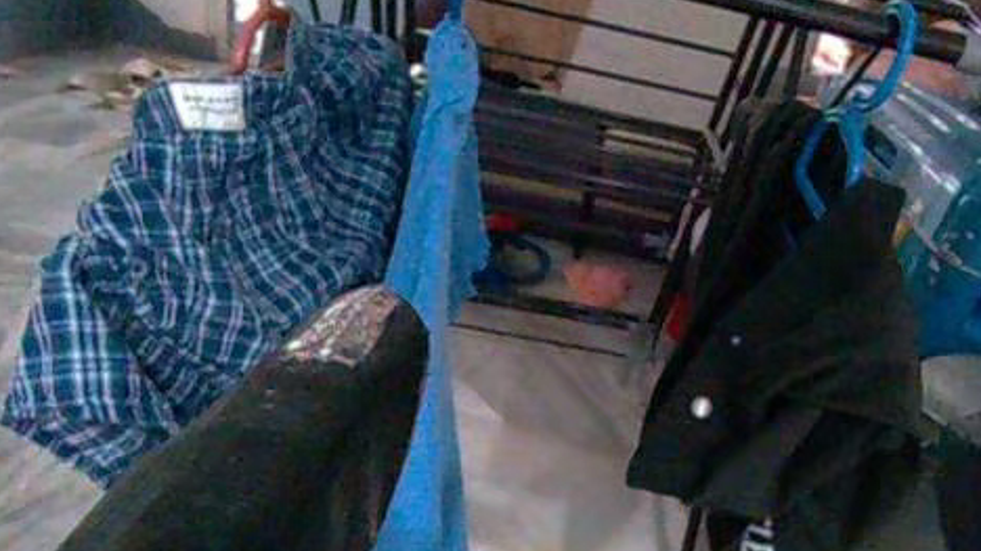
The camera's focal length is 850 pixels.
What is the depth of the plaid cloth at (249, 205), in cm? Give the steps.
Actual span ≈ 28.5 cm
Endpoints: (89, 473), (355, 30)
Span in the image = √((355 - 89)² + (473 - 30)²) = 517 px
Depth = focal length × actual span / span in the image = 850 × 28.5 / 517 = 46.9 cm
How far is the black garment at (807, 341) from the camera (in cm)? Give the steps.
Actual span ≈ 23.1 cm
Endpoints: (750, 521), (857, 186)
Span in the image = √((857 - 750)² + (521 - 186)²) = 352 px
Depth = focal length × actual span / span in the image = 850 × 23.1 / 352 = 55.8 cm
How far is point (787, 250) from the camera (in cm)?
57.4
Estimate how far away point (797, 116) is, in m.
0.58
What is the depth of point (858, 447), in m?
0.56
